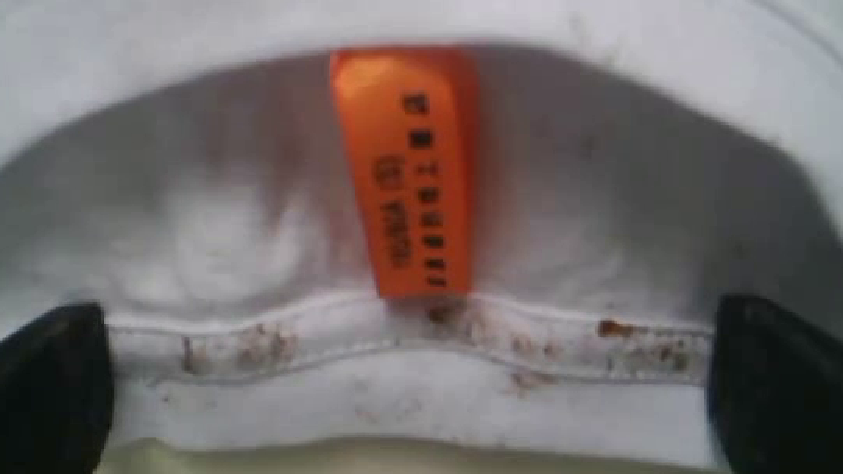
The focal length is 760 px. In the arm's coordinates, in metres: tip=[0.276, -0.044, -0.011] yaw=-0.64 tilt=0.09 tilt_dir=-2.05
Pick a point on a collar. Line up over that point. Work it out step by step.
Collar: pixel (405, 359)
Where the gripper would land: (412, 357)
Gap right in the image: about -0.001 m
Gap up in the image: about 0.003 m
Image right, in the arm's axes = (cos(yaw), sin(yaw)) = (cos(-0.64), sin(-0.64)) = (0.802, -0.597)
Image up, in the arm's axes = (-sin(yaw), cos(yaw)) = (0.597, 0.802)
Move = gap right * image right + gap up * image up = -0.001 * (0.802, -0.597) + 0.003 * (0.597, 0.802) = (0.001, 0.003) m
Target = tip + move = (0.276, -0.044) + (0.001, 0.003) = (0.277, -0.041) m
Length of the move = sqrt(0.001^2 + 0.003^2) = 0.003 m
Already lined up (within 0.02 m)? 0.003 < 0.02, so yes
